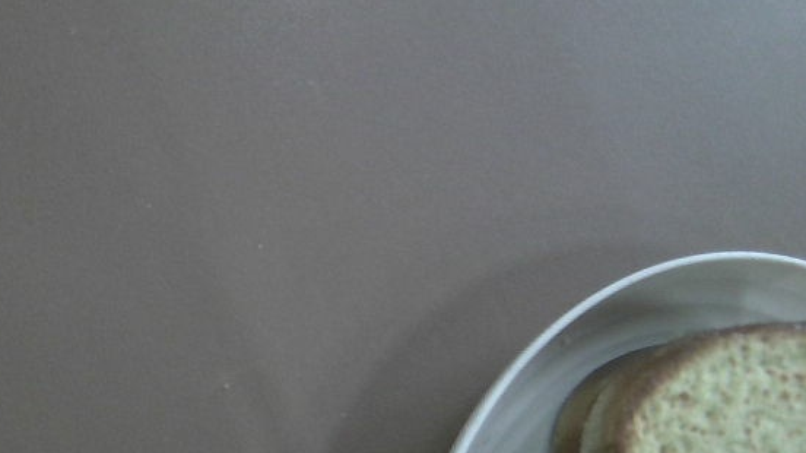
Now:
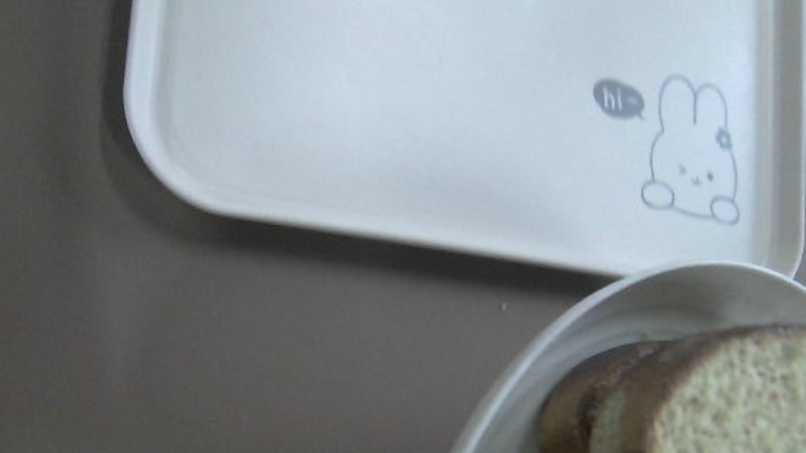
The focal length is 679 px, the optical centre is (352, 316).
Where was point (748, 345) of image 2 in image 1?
moved
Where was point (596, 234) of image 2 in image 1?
out of view
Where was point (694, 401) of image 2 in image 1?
moved
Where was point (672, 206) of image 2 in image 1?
out of view
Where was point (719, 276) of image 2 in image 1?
moved
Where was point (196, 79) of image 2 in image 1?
out of view
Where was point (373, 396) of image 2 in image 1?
[290, 97]
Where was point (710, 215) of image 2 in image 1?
out of view
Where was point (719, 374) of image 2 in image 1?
moved
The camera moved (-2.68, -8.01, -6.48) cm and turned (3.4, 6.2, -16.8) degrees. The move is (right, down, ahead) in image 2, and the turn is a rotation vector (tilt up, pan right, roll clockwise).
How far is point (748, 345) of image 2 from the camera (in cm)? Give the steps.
Match in image 1: it moved, so can't triangulate
Depth ≈ 13.8 cm
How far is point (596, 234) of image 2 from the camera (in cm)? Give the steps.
Match in image 1: out of view, so can't triangulate
Depth ≈ 28.2 cm
